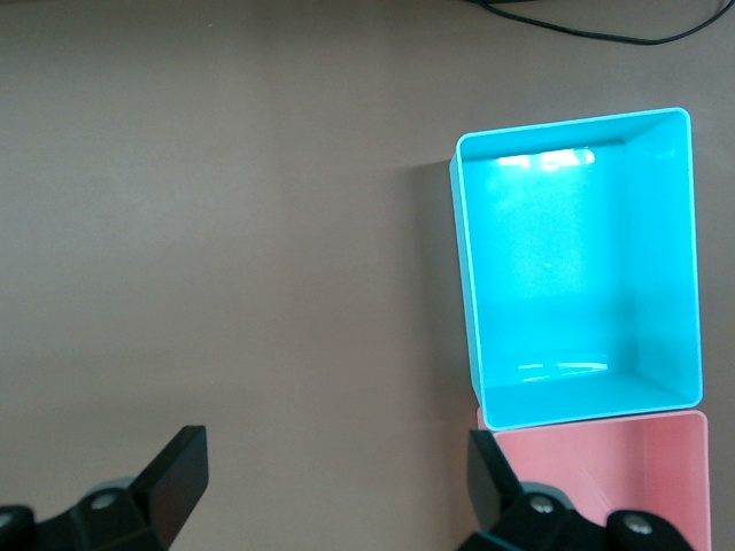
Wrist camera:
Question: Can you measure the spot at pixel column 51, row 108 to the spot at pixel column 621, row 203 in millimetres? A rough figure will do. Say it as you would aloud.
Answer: Seven hundred twenty-seven millimetres.

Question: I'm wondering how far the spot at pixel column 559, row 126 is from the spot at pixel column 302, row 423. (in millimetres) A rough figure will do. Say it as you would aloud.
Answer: Four hundred seventy millimetres.

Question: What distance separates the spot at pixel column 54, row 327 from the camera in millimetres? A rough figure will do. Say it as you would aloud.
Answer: Five hundred seventy-four millimetres.

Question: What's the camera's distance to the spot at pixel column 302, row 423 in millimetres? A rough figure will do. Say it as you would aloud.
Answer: Five hundred eighty-five millimetres.

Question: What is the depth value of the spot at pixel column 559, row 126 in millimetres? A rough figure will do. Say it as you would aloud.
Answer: Four hundred sixty-four millimetres.

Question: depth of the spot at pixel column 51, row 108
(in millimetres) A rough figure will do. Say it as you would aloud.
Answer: Five hundred forty-nine millimetres.

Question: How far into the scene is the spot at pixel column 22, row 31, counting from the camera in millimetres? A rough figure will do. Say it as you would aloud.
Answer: Five hundred forty millimetres.

